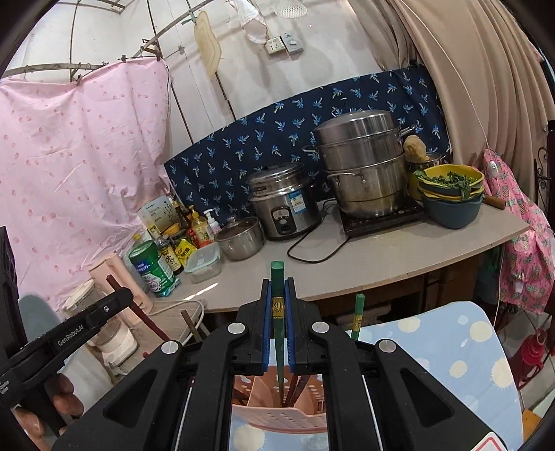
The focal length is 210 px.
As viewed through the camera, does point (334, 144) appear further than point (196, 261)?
No

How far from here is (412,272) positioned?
0.433 metres

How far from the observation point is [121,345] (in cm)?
43.2

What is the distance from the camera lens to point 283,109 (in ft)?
2.738

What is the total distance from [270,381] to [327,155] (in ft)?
1.969

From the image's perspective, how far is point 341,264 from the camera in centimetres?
56.6

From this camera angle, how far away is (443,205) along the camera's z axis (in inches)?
18.12

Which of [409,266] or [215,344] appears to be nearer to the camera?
[215,344]

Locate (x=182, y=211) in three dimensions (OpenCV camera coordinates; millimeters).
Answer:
(-491, -112, 1013)

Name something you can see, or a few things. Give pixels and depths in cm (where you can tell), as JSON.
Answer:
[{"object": "blue spotted cloth", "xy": [451, 347]}, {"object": "green chopstick", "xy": [276, 278]}, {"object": "pink holder", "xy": [278, 413], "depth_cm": 18.8}]

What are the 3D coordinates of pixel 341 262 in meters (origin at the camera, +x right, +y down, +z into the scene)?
(0.173, 0.080, 0.578)

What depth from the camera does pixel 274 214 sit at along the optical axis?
762mm

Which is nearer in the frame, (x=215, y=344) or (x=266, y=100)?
(x=215, y=344)

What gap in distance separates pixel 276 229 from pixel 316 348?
0.717 meters

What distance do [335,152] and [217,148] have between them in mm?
627

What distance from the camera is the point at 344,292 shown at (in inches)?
18.94

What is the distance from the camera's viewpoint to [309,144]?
2.923ft

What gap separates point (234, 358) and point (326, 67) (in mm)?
1157
